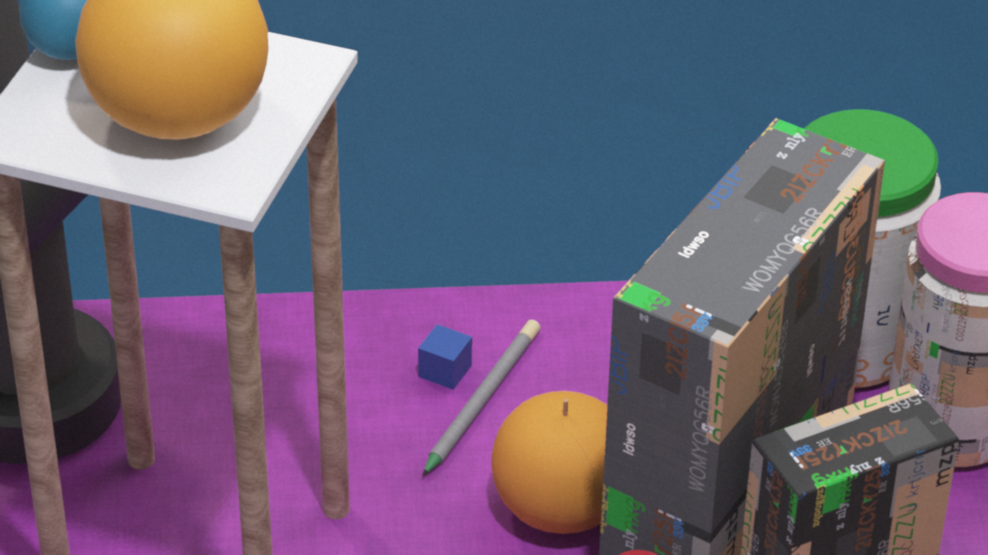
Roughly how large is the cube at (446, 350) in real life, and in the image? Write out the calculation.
Actual size ≈ 3.0 cm
Endpoints: (435, 382), (454, 331)
Apparent size = √((454 − 435)² + (382 − 331)²) = 54 px
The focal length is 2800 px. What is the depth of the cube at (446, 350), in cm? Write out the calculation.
Distance = focal length × actual size ÷ apparent size = 2800 × 3.0 ÷ 54 = 155.6 cm
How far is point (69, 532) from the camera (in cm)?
144.5
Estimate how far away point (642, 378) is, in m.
1.28
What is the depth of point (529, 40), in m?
2.84
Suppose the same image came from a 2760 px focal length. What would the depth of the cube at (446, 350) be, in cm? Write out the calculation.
Distance = focal length × actual size ÷ apparent size = 2760 × 3.0 ÷ 54 = 153.3 cm
